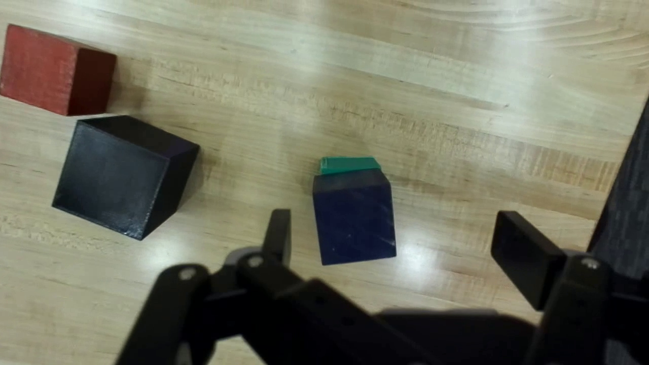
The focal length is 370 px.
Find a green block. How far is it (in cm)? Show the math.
Pixel: (350, 163)
Opposite edges: (320, 166), (376, 160)
Size in pixels = √((376 - 320)² + (166 - 160)²) = 56 px
Real size ≈ 4.7 cm
Depth = focal length · real size / size in pixels = 370 · 4.7 / 56 = 31.1 cm
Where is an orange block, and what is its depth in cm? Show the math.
Pixel: (40, 71)
Opposite edges: (45, 109), (65, 38)
Size in pixels = √((65 - 45)² + (109 - 38)²) = 74 px
Real size ≈ 5.2 cm
Depth = focal length · real size / size in pixels = 370 · 5.2 / 74 = 26.0 cm
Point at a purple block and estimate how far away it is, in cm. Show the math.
Pixel: (355, 223)
Opposite edges: (316, 221), (393, 212)
Size in pixels = √((393 - 316)² + (221 - 212)²) = 78 px
Real size ≈ 4.8 cm
Depth = focal length · real size / size in pixels = 370 · 4.8 / 78 = 22.8 cm
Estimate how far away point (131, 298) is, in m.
0.352
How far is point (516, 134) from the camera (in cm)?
31.8
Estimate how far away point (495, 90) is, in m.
0.310
